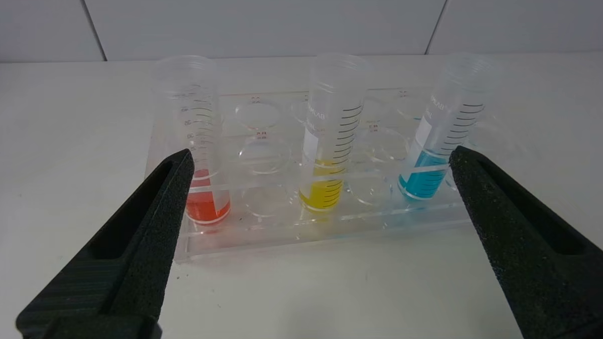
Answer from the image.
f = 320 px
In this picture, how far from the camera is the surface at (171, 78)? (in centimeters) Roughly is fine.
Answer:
35 centimeters, roughly.
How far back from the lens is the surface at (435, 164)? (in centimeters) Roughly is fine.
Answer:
The surface at (435, 164) sits about 23 centimeters away.
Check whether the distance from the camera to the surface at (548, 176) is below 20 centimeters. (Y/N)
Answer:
N
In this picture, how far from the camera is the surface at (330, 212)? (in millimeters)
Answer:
Its depth is about 255 millimeters.
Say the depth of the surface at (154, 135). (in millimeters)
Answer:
Estimated at 296 millimeters.
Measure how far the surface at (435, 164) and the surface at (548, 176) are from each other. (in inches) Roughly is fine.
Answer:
It comes to 6 inches.
